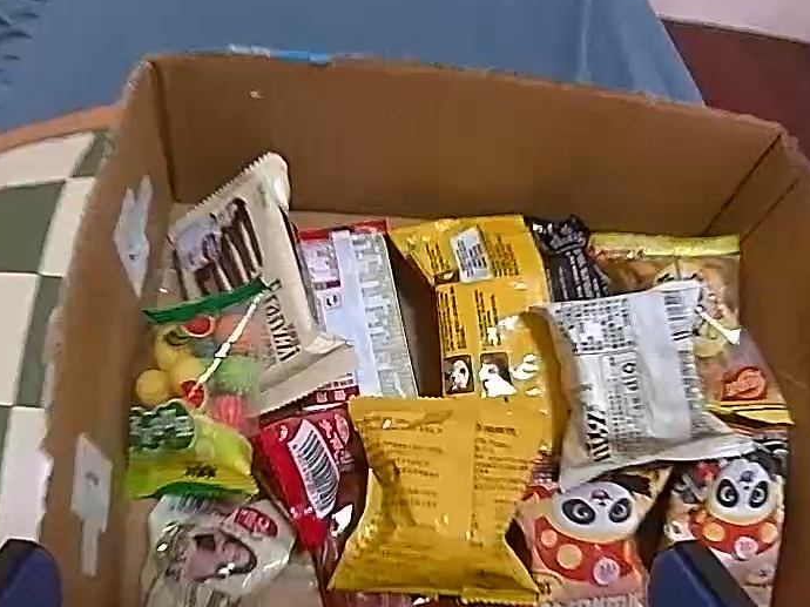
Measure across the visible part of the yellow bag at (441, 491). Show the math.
Physical size ≈ 8.6 cm
Endpoints: (434, 598), (449, 395)
Apparent size = √((449 − 434)² + (598 − 395)²) = 204 px
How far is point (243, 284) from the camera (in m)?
0.326
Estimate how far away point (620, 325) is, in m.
0.296
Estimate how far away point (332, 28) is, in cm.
101.0
